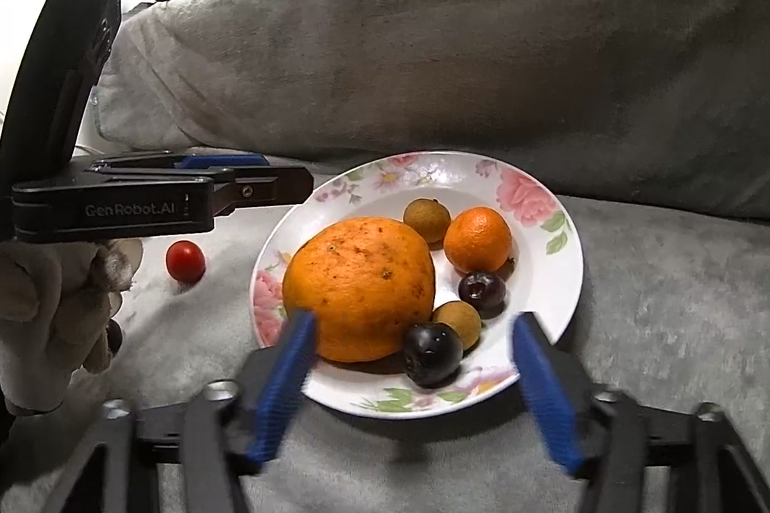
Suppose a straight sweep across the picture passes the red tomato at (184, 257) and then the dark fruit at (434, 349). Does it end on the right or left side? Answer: right
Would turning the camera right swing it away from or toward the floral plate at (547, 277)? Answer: toward
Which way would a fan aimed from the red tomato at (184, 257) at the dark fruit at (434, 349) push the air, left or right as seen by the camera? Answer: right
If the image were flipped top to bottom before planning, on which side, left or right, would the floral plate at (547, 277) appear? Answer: right
